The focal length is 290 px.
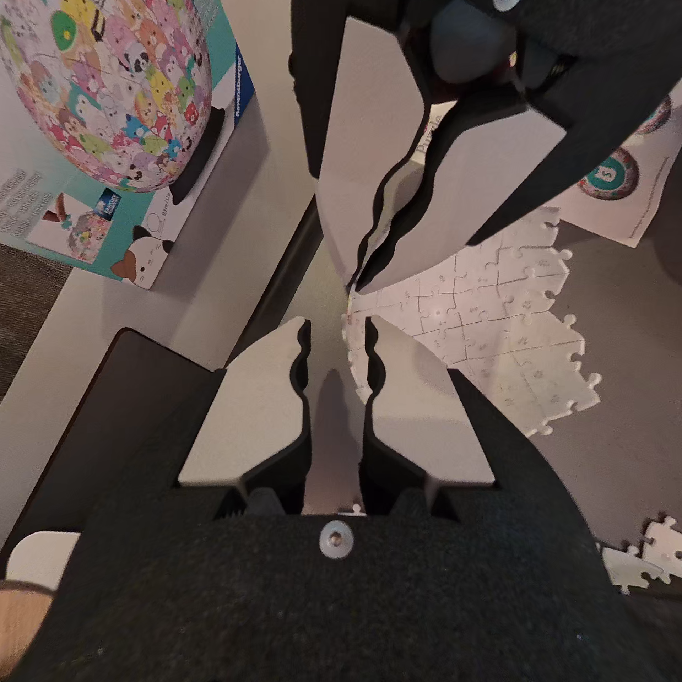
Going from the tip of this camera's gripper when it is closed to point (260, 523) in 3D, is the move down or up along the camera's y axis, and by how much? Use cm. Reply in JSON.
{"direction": "down", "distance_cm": 4.2}

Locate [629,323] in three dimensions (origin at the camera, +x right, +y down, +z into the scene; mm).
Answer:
(208, -12, 206)

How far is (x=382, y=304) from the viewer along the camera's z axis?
194 millimetres

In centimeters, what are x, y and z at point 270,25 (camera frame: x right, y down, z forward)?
(-6.0, -26.8, 24.3)

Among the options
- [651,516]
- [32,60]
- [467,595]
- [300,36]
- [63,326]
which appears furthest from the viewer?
[63,326]

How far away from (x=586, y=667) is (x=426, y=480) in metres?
0.031

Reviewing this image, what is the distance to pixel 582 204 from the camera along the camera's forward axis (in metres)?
0.214

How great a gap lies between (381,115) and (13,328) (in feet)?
4.766

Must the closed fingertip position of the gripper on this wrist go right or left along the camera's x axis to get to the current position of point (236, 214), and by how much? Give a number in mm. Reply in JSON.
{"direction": "left", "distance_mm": 85}

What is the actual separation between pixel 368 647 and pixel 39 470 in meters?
0.322

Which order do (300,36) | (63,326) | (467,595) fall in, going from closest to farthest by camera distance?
(467,595) → (300,36) → (63,326)

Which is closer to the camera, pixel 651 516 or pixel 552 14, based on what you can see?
pixel 552 14

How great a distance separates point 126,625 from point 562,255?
0.669ft

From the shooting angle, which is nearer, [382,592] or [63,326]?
[382,592]

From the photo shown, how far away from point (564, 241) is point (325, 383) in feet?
0.686

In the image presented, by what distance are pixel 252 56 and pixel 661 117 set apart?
0.325 meters

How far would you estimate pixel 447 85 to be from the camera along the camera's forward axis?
100mm

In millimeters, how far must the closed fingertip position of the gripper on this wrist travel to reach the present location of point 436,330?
94

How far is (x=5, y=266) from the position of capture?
1003mm

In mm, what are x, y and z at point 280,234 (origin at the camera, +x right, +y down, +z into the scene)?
(-49, -86, 231)

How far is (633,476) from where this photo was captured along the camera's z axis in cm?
19.9

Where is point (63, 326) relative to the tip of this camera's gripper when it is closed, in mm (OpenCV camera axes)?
(-232, -3, 97)

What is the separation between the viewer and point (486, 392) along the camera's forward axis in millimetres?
184

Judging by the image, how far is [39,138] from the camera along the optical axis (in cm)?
13.3

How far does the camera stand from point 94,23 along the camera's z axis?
13.3cm

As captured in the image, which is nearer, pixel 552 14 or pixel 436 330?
pixel 552 14

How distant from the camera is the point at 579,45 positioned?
6.1 cm
